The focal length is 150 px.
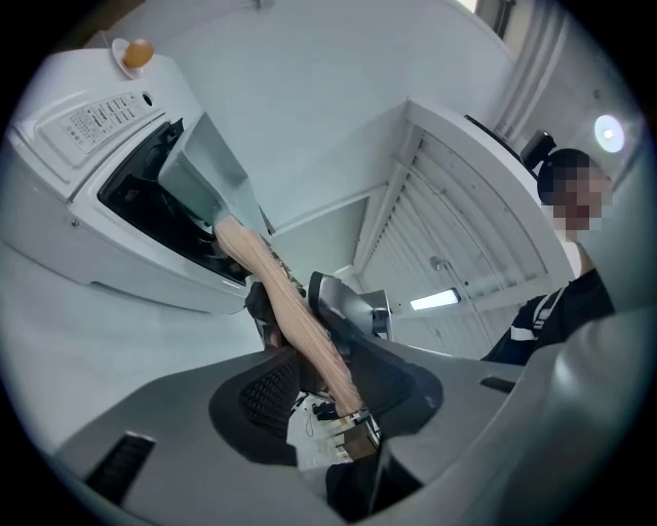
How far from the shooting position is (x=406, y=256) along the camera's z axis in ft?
9.212

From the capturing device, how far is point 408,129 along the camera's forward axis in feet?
4.029

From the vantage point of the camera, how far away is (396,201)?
235.1 cm

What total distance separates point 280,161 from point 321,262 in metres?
3.086

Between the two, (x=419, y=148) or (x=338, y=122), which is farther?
(x=419, y=148)

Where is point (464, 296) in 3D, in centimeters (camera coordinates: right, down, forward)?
(182.1, 45.1, 166.9)

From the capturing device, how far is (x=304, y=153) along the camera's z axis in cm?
115.8

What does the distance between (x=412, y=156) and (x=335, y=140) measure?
105.1 cm

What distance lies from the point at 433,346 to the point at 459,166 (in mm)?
3640

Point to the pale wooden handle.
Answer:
[269, 268]

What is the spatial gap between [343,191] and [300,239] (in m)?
1.194

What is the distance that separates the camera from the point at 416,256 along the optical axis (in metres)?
2.510

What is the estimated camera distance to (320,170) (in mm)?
1391

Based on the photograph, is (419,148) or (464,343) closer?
(419,148)

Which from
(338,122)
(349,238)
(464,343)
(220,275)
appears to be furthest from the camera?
(349,238)

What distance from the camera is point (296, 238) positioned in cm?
258.5

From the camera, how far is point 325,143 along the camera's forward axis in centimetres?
114.9

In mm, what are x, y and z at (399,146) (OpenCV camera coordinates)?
(825, -1358, 1461)
